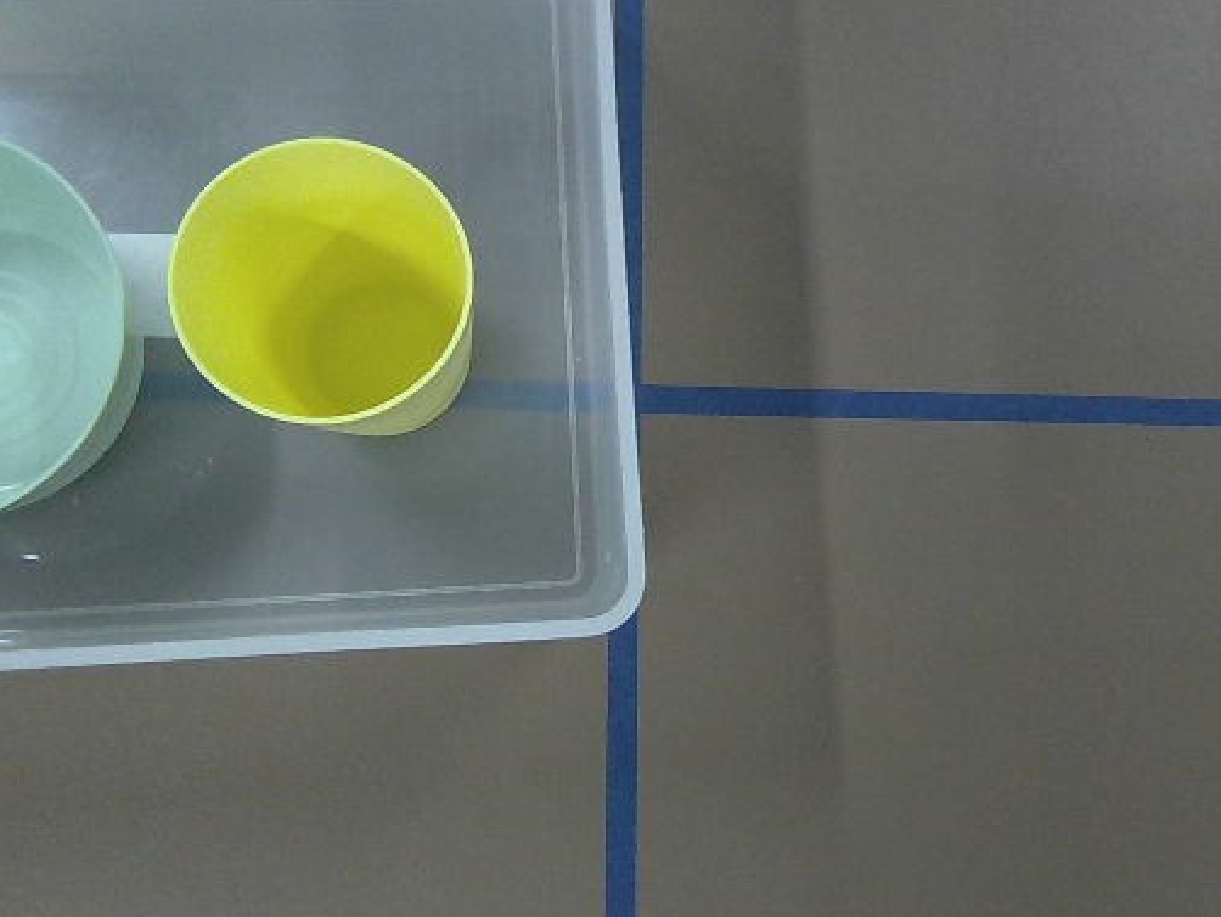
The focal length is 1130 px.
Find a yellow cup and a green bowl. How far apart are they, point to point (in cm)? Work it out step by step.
Yellow cup: pixel (324, 256), depth ≈ 35.0 cm
Green bowl: pixel (47, 351), depth ≈ 36.1 cm
Offset across the image ≈ 9.7 cm
Depth offset = 36.1 - 35.0 = 1.1 cm
Distance = sqrt(offset across the image^2 + depth offset^2) = sqrt(9.7^2 + 1.1^2) = 9.8 cm
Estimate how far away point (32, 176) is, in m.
0.332
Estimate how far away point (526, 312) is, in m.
0.384
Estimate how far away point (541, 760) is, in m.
0.365
